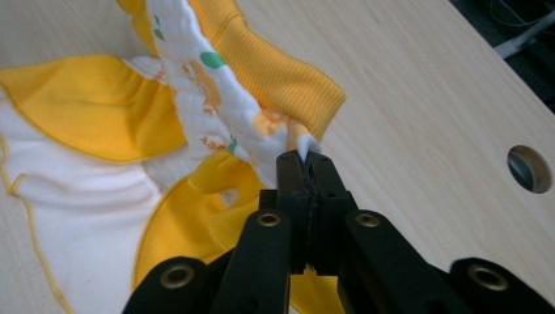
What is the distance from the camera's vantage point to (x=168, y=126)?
213mm

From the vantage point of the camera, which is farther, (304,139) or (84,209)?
(84,209)

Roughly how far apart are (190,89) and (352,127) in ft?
0.534

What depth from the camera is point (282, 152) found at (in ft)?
0.338

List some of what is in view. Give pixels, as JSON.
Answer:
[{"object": "ribbed band", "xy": [275, 72]}]

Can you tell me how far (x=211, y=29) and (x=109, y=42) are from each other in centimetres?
17.7

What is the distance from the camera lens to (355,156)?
0.246 metres

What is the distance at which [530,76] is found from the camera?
4.376ft

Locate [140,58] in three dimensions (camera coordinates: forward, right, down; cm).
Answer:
(22.6, -10.9, -7.9)

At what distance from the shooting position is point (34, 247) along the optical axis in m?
0.179

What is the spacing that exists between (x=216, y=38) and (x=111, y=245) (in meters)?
0.156

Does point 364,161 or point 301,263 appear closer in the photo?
point 301,263

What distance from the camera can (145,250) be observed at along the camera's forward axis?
0.185 metres

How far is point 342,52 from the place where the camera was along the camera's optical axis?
28.2cm

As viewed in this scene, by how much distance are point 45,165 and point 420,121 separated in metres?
0.312

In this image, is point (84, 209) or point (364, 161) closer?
point (84, 209)

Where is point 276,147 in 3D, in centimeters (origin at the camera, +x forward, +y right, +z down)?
(10.3, 0.0, -0.3)

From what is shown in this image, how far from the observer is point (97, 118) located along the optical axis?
0.203 m
